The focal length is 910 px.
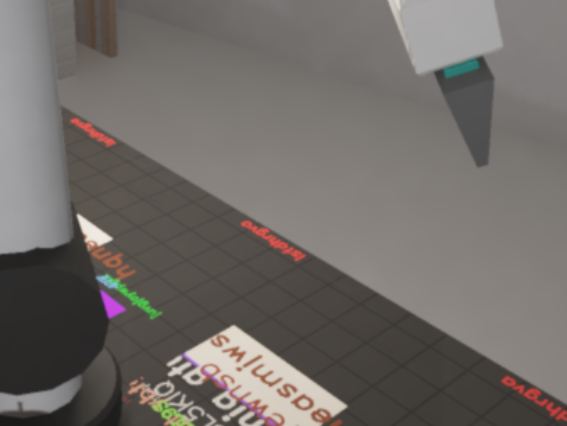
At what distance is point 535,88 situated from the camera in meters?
2.819

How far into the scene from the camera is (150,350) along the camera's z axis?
0.778 metres

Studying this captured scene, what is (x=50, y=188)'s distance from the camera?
57.0cm

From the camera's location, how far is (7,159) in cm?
53.7

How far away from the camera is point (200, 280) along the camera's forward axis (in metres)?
0.869

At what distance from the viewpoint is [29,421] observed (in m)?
0.647

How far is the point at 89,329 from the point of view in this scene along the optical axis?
604 millimetres

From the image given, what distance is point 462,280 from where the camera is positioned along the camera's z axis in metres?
2.233

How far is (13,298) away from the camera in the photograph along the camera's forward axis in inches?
22.44
